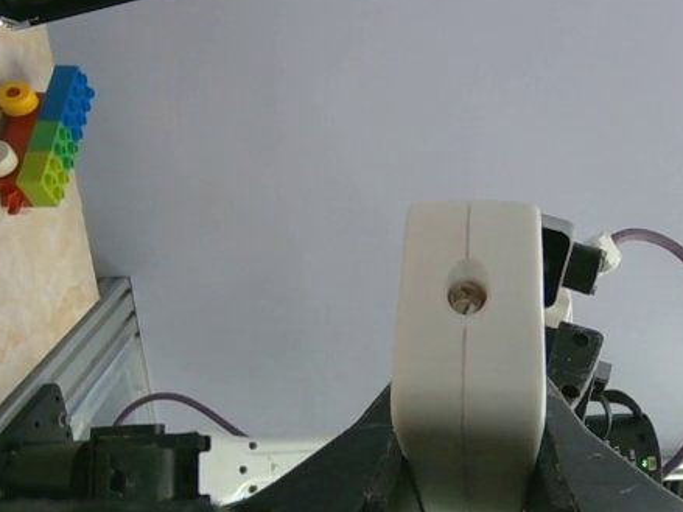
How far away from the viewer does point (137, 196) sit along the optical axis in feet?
2.685

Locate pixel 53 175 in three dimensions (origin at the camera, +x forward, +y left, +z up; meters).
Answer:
(0.589, 0.223, 0.063)

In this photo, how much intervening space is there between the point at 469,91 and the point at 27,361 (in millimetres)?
505

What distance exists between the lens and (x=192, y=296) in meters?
0.862

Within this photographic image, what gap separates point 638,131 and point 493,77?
0.602 feet

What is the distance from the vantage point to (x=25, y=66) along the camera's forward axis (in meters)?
0.647

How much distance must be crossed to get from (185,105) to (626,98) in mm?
486

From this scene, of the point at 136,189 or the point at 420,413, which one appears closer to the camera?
the point at 420,413

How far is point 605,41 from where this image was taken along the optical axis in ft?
2.337

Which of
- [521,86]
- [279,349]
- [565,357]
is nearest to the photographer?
[565,357]

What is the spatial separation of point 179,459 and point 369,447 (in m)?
0.474

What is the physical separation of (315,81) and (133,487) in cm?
44.4

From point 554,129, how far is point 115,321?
0.547 metres

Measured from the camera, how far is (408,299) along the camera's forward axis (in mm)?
95

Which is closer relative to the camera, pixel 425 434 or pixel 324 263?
pixel 425 434

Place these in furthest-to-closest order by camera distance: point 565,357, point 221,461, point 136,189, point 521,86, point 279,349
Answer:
point 279,349, point 136,189, point 521,86, point 221,461, point 565,357

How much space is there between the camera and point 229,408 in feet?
3.017

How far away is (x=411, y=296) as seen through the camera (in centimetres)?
9.5

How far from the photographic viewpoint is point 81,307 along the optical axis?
742mm

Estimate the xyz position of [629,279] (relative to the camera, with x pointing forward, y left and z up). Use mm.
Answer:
(817, -369, -29)

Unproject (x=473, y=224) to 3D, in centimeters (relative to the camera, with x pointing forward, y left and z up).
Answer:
(9.7, -1.9, 0.5)

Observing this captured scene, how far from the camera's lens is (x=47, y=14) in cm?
54.7
